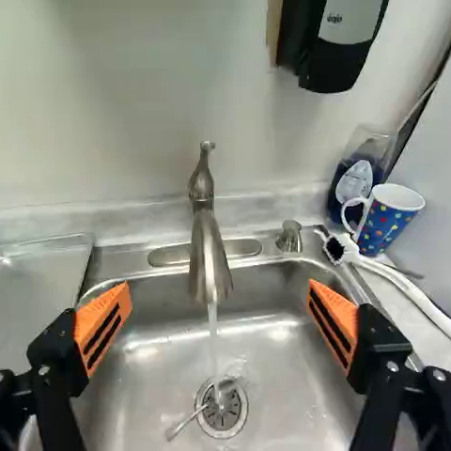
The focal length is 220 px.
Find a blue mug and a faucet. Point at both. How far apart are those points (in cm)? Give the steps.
Blue mug: pixel (392, 204), depth ≈ 42.1 cm
Faucet: pixel (210, 281), depth ≈ 24.1 cm
Offset across the image ≈ 35.6 cm
Depth offset = 42.1 - 24.1 = 18.0 cm
Straight-line distance = sqrt(offset across the image^2 + depth offset^2) = sqrt(35.6^2 + 18.0^2) = 39.9 cm
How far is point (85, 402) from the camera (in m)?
0.410
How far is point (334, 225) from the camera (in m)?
0.558
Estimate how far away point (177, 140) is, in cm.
43.7
